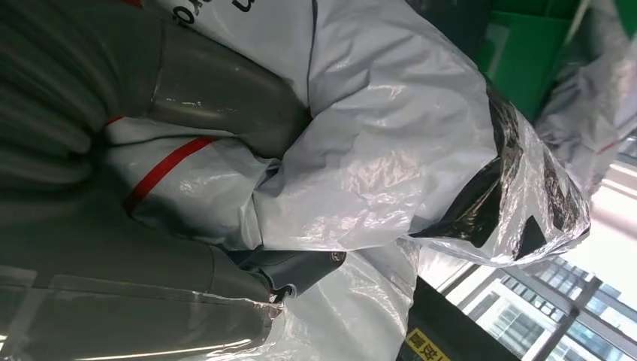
**Question:** What distance is the surface at 478,335 from the camera at?
(A) 27.8 inches (B) 13.2 inches
**Answer:** (B)

**Question:** How far would I have to move to get from the surface at 478,335 to the surface at 476,333 in a straight line?
**Answer:** 0.1 inches

**Question:** Could you estimate how far the surface at 476,333 is from the camera?
(A) 23.4 inches (B) 13.2 inches (C) 4.2 inches (D) 7.5 inches
**Answer:** (B)

